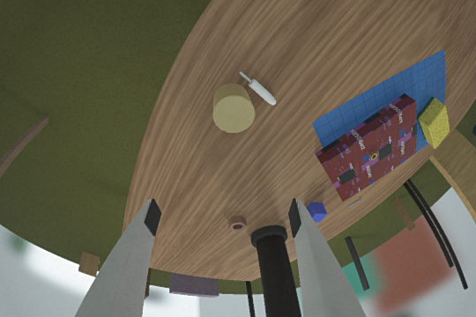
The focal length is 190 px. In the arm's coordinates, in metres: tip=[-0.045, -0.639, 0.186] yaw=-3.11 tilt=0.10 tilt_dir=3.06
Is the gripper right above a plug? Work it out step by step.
Plug: pixel (259, 89)
Where the gripper would land: (219, 122)
Offset right in the image ≈ 0.046 m
Offset up in the image ≈ 0.023 m
Image right, in the arm's axes = (cos(yaw), sin(yaw)) = (cos(-3.11), sin(-3.11)) = (-1.000, -0.032)
Image up, in the arm's axes = (-sin(yaw), cos(yaw)) = (0.032, -1.000)
Move = offset right × image right + offset up × image up = 0.046 × (-1.000, -0.032) + 0.023 × (0.032, -1.000) = (-0.045, -0.024) m
New position = tip + move = (-0.045, -0.639) + (-0.045, -0.024) = (-0.090, -0.663) m
Distance to move = √((-0.045)² + (-0.024)²) = 0.051 m
Lined up (within 0.02 m)? 0.051 ≥ 0.02, so no
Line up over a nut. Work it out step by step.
Nut: pixel (237, 220)
Where the gripper would land: (219, 122)
Offset right in the image ≈ 0.019 m
Offset up in the image ≈ -0.228 m
Image right, in the arm's axes = (cos(yaw), sin(yaw)) = (cos(-3.11), sin(-3.11)) = (-1.000, -0.032)
Image up, in the arm's axes = (-sin(yaw), cos(yaw)) = (0.032, -1.000)
Move = offset right × image right + offset up × image up = 0.019 × (-1.000, -0.032) + (-0.228) × (0.032, -1.000) = (-0.026, 0.227) m
New position = tip + move = (-0.045, -0.639) + (-0.026, 0.227) = (-0.071, -0.412) m
Distance to move = √((-0.026)² + 0.227²) = 0.228 m
Lined up to begin with (within 0.02 m)? 0.228 ≥ 0.02, so no
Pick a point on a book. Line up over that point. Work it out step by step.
Book: pixel (366, 138)
Where the gripper would land: (219, 122)
Offset right in the image ≈ 0.209 m
Offset up in the image ≈ -0.032 m
Image right, in the arm's axes = (cos(yaw), sin(yaw)) = (cos(-3.11), sin(-3.11)) = (-1.000, -0.032)
Image up, in the arm's axes = (-sin(yaw), cos(yaw)) = (0.032, -1.000)
Move = offset right × image right + offset up × image up = 0.209 × (-1.000, -0.032) + (-0.032) × (0.032, -1.000) = (-0.210, 0.025) m
New position = tip + move = (-0.045, -0.639) + (-0.210, 0.025) = (-0.255, -0.614) m
Distance to move = √((-0.210)² + 0.025²) = 0.211 m
Lined up to begin with (within 0.02 m)? 0.211 ≥ 0.02, so no
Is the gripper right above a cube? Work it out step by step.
Cube: pixel (316, 211)
Where the gripper would land: (219, 122)
Offset right in the image ≈ 0.177 m
Offset up in the image ≈ -0.207 m
Image right, in the arm's axes = (cos(yaw), sin(yaw)) = (cos(-3.11), sin(-3.11)) = (-1.000, -0.032)
Image up, in the arm's axes = (-sin(yaw), cos(yaw)) = (0.032, -1.000)
Move = offset right × image right + offset up × image up = 0.177 × (-1.000, -0.032) + (-0.207) × (0.032, -1.000) = (-0.184, 0.201) m
New position = tip + move = (-0.045, -0.639) + (-0.184, 0.201) = (-0.229, -0.438) m
Distance to move = √((-0.184)² + 0.201²) = 0.273 m
Lined up (within 0.02 m)? 0.273 ≥ 0.02, so no
